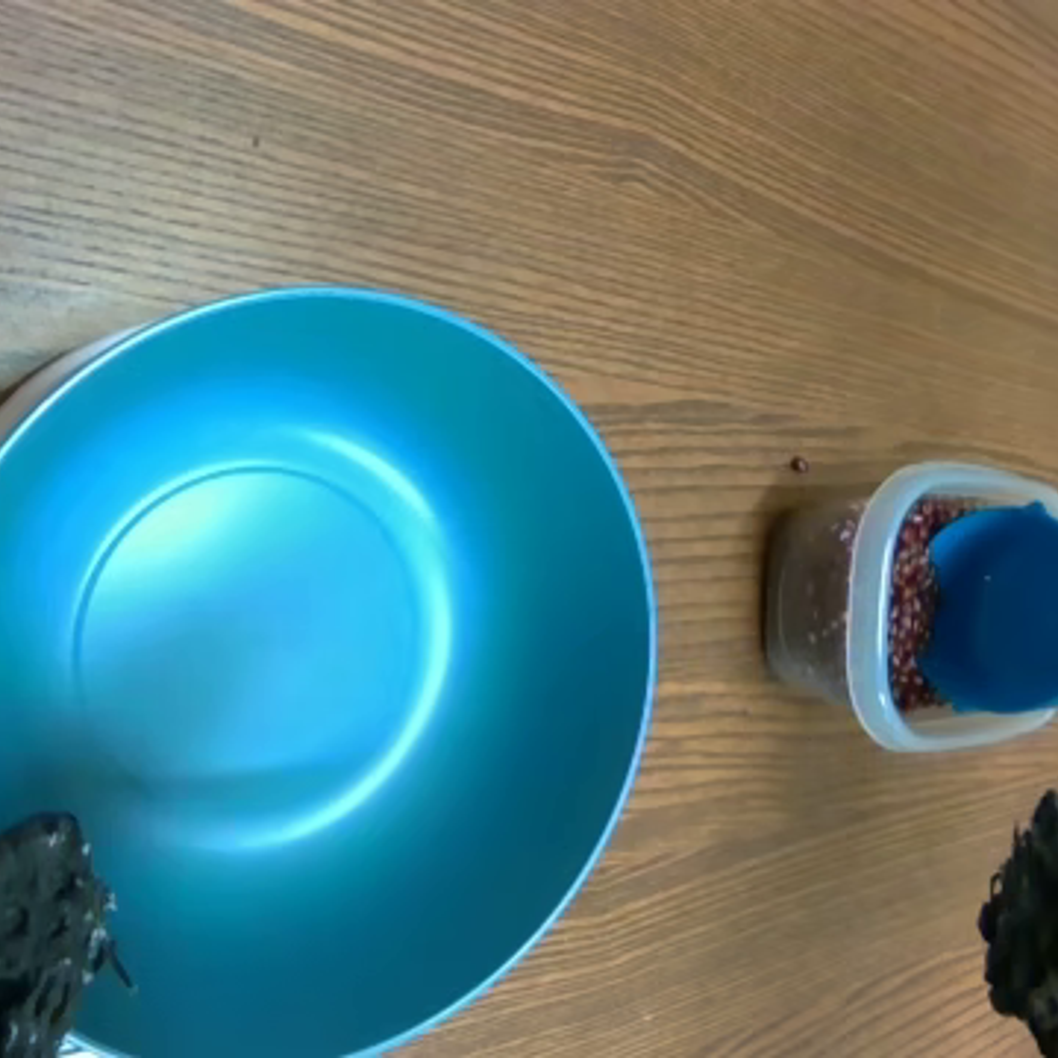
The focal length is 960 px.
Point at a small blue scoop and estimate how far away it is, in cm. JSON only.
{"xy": [1030, 633], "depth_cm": 38.7}
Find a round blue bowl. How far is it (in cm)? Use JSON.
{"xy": [280, 642], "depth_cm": 26.3}
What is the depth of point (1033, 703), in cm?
38.2
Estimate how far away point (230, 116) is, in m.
0.28
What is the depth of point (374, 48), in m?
0.31
